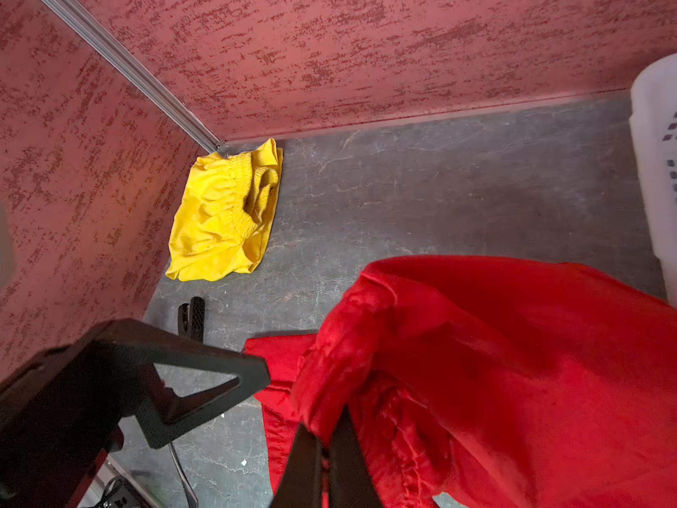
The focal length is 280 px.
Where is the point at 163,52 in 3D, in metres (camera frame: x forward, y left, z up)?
(0.574, 0.375, 0.402)

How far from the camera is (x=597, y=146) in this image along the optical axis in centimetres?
40.0

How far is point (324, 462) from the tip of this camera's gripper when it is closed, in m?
0.02

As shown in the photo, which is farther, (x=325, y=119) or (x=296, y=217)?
(x=325, y=119)

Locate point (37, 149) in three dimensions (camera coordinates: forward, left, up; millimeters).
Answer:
(508, 583, 190)

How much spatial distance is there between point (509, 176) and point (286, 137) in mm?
477

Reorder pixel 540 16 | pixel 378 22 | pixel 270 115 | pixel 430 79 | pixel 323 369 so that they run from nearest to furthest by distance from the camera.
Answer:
pixel 323 369 < pixel 540 16 < pixel 378 22 < pixel 430 79 < pixel 270 115

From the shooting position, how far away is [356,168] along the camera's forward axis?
557 mm

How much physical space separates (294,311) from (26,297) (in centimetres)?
53.7

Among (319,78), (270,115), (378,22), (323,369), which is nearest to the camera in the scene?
(323,369)

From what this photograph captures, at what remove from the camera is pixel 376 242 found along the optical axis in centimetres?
48.1

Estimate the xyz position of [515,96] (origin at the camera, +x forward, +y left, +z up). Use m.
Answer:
(0.479, -0.285, 0.240)

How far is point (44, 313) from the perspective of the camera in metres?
0.55

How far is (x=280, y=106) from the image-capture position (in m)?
0.63

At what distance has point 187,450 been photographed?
18.96 inches

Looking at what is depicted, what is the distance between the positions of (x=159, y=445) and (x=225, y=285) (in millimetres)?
460

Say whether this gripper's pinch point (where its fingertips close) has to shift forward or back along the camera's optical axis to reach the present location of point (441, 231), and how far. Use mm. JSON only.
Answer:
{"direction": "forward", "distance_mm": 348}

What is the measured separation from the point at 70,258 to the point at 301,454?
0.76m

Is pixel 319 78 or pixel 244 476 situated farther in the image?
pixel 319 78

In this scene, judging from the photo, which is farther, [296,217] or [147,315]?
[147,315]

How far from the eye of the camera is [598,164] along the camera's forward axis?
392 mm

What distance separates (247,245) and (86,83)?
18.88 inches

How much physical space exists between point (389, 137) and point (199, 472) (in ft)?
2.10

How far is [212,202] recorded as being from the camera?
648mm

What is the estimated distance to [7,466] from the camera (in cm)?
8.5

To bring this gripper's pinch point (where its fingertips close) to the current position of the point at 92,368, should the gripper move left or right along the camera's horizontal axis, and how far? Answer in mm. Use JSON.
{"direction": "left", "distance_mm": 105}

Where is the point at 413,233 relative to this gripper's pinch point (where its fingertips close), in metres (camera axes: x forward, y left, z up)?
(0.366, -0.124, 0.079)
